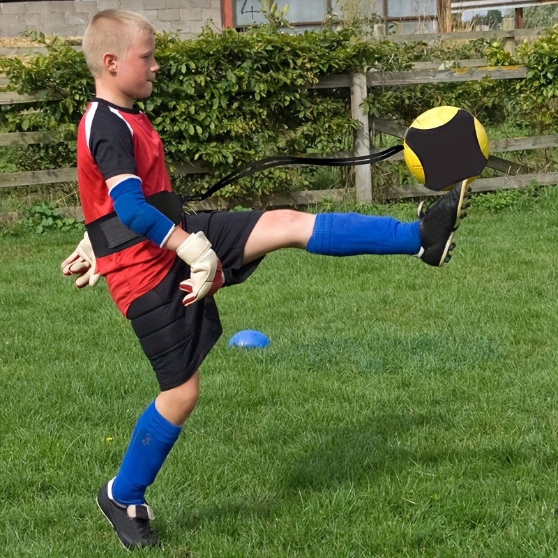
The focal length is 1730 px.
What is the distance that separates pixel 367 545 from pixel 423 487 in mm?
932

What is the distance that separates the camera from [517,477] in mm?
7707

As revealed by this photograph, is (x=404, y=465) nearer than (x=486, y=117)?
Yes

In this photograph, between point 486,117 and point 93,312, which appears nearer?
point 93,312

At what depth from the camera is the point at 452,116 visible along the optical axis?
7.11 m

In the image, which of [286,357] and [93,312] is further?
[93,312]

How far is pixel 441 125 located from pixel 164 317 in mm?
1539

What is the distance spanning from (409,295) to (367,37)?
11140 mm

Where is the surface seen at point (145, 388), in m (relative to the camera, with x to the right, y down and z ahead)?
(-0.81, 0.66, 10.47)

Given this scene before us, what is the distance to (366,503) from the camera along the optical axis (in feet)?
24.2

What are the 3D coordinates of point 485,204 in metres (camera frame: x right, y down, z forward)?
(2.53, -0.91, 21.23)

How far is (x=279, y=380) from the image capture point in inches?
417

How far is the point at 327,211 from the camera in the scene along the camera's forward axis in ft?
70.1

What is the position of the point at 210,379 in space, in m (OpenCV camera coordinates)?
(-0.42, 0.62, 10.66)

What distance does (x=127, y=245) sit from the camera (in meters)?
6.29

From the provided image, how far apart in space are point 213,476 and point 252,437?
905 millimetres

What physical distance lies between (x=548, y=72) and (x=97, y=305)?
9.16 m

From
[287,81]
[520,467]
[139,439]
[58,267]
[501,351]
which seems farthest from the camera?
[287,81]

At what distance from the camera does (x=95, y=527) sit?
23.7ft

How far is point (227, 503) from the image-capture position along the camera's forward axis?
297 inches

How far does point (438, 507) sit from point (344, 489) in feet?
1.80

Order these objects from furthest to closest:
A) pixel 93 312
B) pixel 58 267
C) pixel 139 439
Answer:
pixel 58 267
pixel 93 312
pixel 139 439

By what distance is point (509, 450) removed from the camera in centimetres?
826
